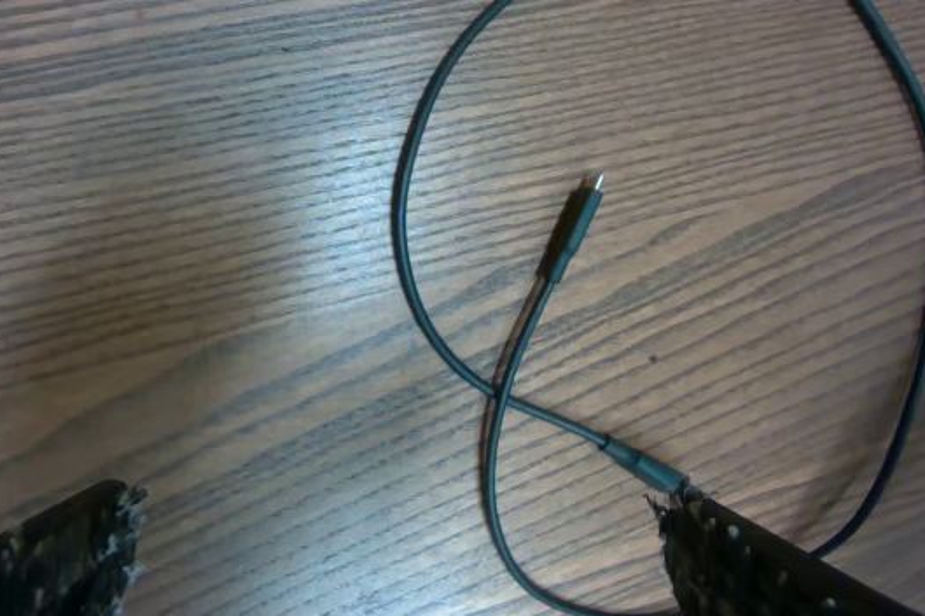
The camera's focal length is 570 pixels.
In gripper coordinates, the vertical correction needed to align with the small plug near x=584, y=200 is 2 cm up.
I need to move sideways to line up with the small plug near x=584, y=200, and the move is 6 cm to the right.
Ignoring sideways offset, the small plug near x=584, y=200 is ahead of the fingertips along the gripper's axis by 13 cm.
